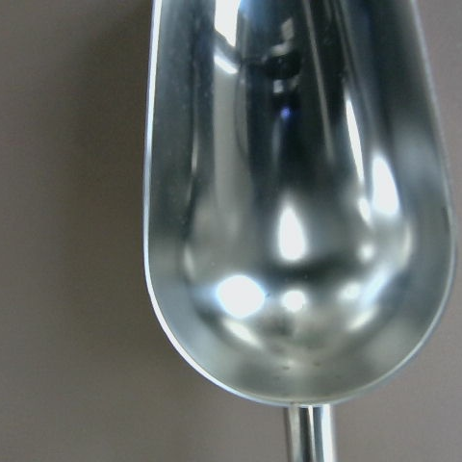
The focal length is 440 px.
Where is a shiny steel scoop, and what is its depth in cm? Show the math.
Position in the image: (299, 244)
Opposite edges: (144, 230), (452, 230)
Apparent span = 452 - 144 = 308 px
True span: about 9.5 cm
Depth = focal length * true span / apparent span = 440 * 9.5 / 308 = 13.6 cm
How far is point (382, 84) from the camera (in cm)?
13.4
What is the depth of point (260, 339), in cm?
13.1
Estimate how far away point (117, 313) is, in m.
0.181
